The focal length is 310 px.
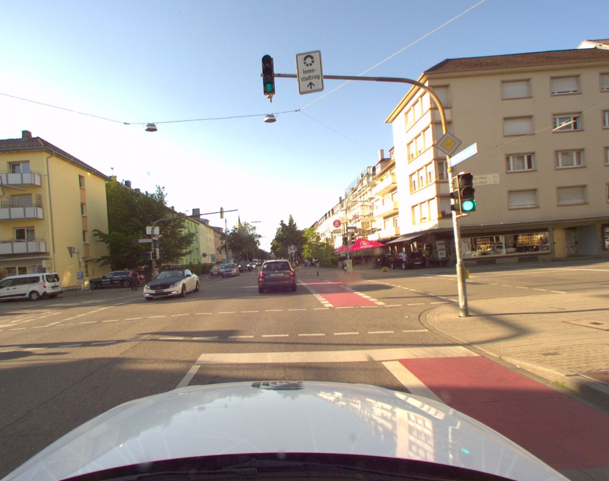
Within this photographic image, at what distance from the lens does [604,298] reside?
8.34 metres

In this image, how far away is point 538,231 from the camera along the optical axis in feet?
84.1

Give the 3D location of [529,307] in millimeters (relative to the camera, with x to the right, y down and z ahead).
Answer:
(5217, 1572, 7883)

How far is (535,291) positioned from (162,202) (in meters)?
30.4

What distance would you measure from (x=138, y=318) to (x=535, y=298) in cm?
1105

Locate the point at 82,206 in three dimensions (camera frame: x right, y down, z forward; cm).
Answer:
(-2258, -345, 3001)

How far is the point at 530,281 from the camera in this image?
1297 centimetres

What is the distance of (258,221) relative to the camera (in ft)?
170

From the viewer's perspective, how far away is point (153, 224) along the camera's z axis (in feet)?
96.5

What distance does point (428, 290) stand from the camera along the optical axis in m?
12.0

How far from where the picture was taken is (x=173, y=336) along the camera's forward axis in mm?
5975

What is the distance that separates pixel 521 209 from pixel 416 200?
7349mm

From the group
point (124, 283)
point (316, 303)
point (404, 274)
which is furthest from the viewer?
point (124, 283)

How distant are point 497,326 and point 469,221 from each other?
21.1 m

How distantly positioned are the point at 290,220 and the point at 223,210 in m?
19.2

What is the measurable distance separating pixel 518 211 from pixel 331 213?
182ft

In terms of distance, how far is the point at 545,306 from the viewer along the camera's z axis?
7863 millimetres

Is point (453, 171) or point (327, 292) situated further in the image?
point (327, 292)

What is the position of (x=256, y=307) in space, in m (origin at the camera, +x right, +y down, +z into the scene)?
(-1.55, 2.08, 9.65)

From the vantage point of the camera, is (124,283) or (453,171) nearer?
(453,171)

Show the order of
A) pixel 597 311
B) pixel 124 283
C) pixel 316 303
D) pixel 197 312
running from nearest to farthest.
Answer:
pixel 597 311 → pixel 197 312 → pixel 316 303 → pixel 124 283

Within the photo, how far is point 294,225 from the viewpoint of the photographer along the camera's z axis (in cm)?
4327

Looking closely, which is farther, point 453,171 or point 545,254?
point 545,254
